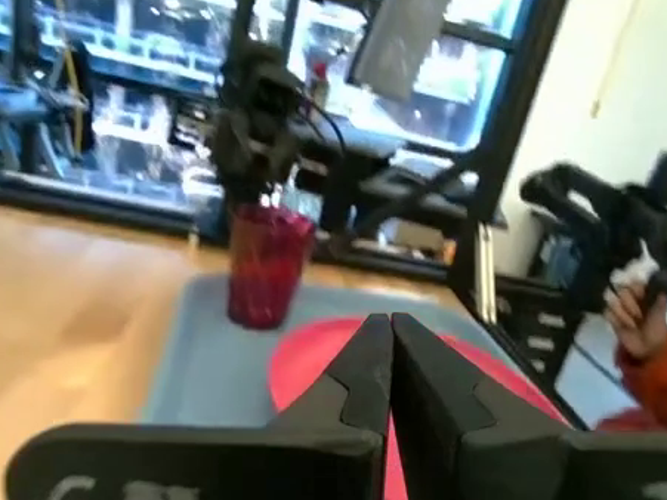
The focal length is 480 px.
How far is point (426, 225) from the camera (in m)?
1.088
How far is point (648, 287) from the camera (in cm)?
68.6
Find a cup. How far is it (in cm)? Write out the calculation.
Pixel: (266, 265)
Opposite edges: (266, 328), (275, 205)
Size in the image = √((275 − 266)² + (328 − 205)²) = 123 px
Real size ≈ 13.2 cm
Depth = focal length × real size / size in the image = 480 × 13.2 / 123 = 51.5 cm
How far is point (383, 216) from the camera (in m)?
0.725
